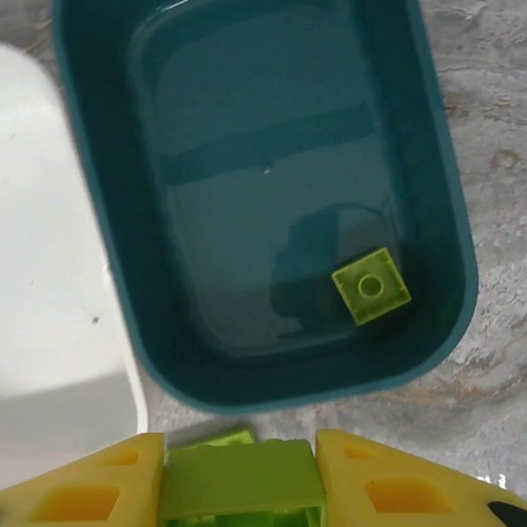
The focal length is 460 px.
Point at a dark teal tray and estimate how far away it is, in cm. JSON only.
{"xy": [258, 152], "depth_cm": 27.2}
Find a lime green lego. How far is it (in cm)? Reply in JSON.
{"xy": [237, 483], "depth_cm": 7.9}
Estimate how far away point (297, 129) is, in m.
0.266
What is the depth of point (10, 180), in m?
0.299
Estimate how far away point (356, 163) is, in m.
0.262
